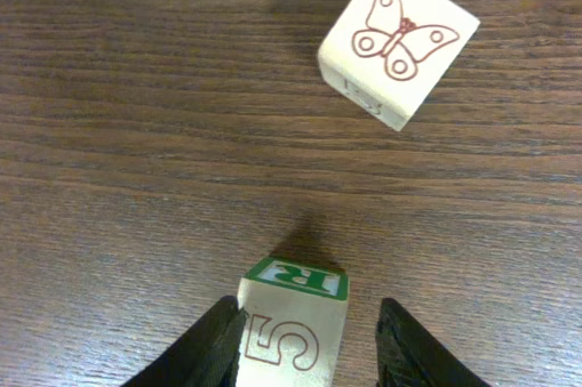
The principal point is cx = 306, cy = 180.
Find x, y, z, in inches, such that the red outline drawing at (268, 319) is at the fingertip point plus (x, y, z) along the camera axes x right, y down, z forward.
(-0.4, 0.1, 0.2)
